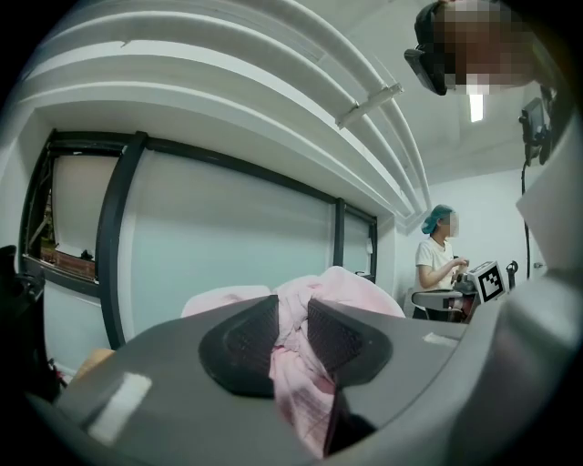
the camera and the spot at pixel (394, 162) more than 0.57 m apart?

Yes.

